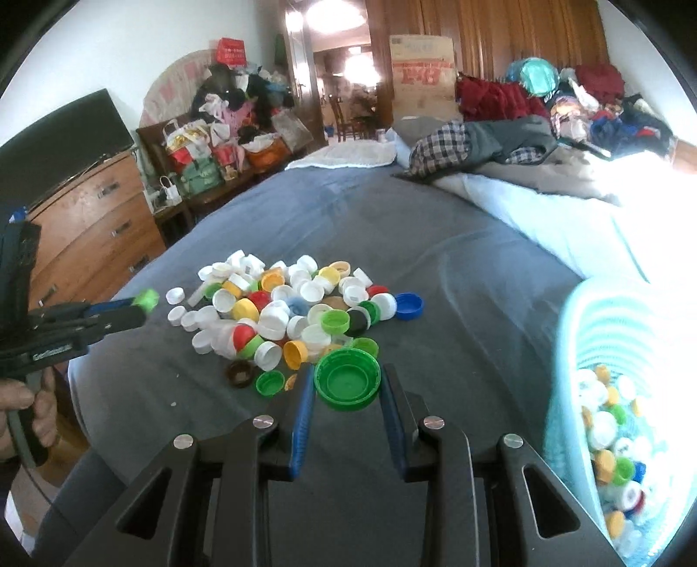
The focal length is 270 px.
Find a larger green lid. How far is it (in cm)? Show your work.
Location: (347, 384)
Opposite edges: (347, 346), (347, 411)
Size in the image = 411 - 346 = 65 px
True size ≈ 2.9 cm
Distance from the camera = focal length * true size / size in the image = 270 * 2.9 / 65 = 12.0 cm
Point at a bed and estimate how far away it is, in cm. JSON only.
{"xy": [458, 271], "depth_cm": 37.7}
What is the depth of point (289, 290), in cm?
32.5
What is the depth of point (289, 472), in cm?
6.4
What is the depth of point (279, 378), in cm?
25.1
